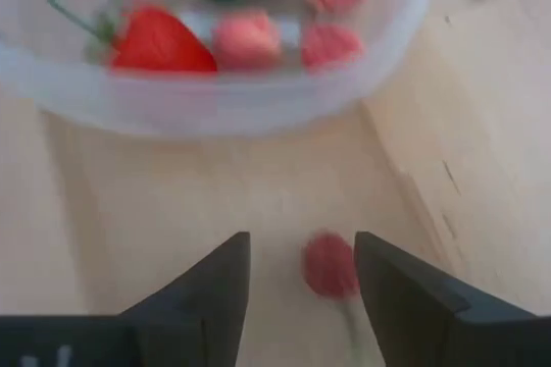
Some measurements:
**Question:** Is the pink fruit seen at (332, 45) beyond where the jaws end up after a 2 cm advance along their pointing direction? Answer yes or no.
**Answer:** yes

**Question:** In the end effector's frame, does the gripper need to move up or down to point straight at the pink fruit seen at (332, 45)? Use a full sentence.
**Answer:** In the tool frame, the vertical direction toward the pink fruit seen at (332, 45) is up.

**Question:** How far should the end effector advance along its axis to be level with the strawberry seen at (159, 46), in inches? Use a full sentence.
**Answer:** In the pointing direction, the distance still to close between the jaws and the strawberry seen at (159, 46) is 1.1 in.

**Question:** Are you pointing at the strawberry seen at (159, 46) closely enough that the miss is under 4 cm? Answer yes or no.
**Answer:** no

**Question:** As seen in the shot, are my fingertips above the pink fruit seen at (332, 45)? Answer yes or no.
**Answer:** No.

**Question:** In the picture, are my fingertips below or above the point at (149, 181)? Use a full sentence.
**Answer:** In the picture, the fingertips are below the point at (149, 181).

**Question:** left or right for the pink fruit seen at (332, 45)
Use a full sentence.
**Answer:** The pink fruit seen at (332, 45) lies to the gripper's right.

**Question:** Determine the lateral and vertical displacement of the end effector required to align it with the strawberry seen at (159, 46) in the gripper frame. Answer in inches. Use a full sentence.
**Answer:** The alignment correction needed for the strawberry seen at (159, 46) in the gripper frame is 2.0 in left and 2.4 in up.

